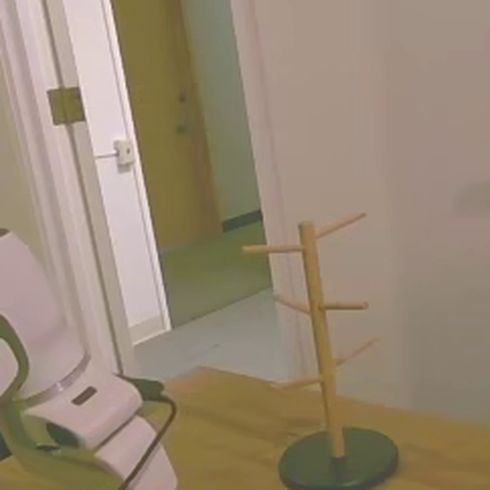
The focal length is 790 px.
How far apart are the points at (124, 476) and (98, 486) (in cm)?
6.5
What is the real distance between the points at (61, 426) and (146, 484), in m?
0.083
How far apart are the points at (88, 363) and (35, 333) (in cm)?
6.3
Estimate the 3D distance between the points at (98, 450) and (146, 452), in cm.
4.0
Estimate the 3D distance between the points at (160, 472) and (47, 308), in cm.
16.3
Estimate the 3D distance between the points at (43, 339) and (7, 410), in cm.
6.8
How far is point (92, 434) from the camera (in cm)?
61.6
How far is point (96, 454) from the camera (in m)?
0.628
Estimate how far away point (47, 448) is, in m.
0.670
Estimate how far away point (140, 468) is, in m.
0.639
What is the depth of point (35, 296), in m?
0.623
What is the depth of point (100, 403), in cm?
63.5
